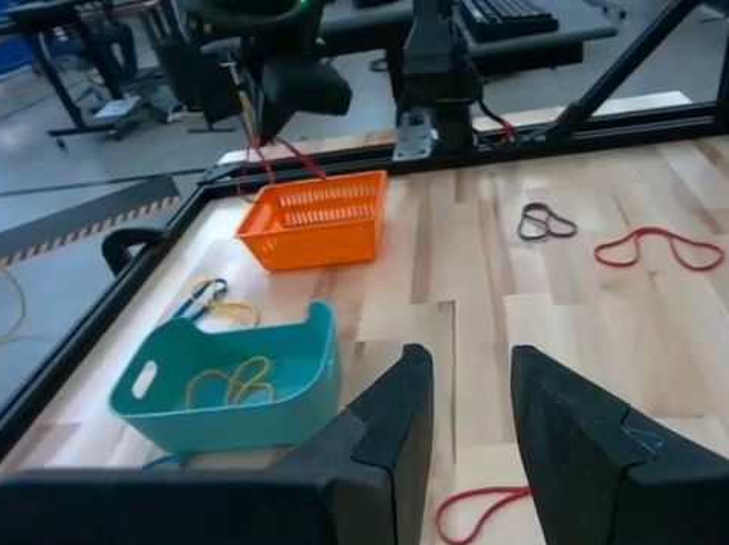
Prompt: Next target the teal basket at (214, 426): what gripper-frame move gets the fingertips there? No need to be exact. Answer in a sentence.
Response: That's 15 cm to the left, 15 cm down and 18 cm forward.

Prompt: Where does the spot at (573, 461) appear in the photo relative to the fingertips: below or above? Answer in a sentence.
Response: The spot at (573, 461) appears below the fingertips in the photo.

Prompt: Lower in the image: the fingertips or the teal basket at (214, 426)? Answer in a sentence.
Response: In the image, the teal basket at (214, 426) appears lower than the fingertips.

